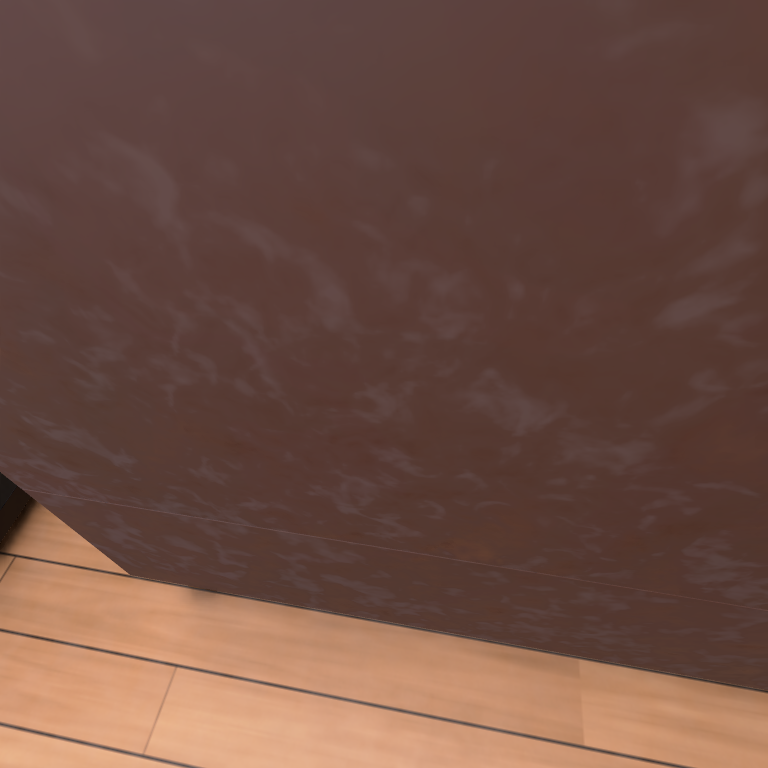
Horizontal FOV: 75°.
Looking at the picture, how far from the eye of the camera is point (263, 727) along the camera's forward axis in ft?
2.69

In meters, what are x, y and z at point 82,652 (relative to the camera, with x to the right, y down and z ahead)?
(-0.540, 0.481, 0.894)

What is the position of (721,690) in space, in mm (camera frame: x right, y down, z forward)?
(569, 517, 842)

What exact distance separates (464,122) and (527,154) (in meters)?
0.03

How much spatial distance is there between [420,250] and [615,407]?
149 millimetres

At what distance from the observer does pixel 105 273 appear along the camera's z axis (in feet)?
0.89

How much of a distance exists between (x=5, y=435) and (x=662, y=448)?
54.0cm

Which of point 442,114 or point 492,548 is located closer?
point 442,114

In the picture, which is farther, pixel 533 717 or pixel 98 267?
pixel 533 717

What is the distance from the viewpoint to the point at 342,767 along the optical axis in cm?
78.6

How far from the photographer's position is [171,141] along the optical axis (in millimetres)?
204

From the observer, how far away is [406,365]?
287 mm

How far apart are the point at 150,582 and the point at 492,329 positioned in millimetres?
970

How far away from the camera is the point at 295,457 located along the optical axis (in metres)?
0.40

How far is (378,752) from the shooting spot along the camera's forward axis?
79.7 centimetres

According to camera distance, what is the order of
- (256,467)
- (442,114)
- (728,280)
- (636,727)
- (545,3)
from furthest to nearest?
(636,727) > (256,467) > (728,280) > (442,114) > (545,3)

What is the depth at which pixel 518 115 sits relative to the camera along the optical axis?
174mm

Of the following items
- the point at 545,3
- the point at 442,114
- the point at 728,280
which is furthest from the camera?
the point at 728,280

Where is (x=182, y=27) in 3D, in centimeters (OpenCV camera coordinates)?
(-6.9, -12.2, 17.0)

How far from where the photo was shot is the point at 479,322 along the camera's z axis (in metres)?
0.25

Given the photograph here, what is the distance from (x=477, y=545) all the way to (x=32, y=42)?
1.490 feet

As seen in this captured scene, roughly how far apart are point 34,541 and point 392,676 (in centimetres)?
77.1
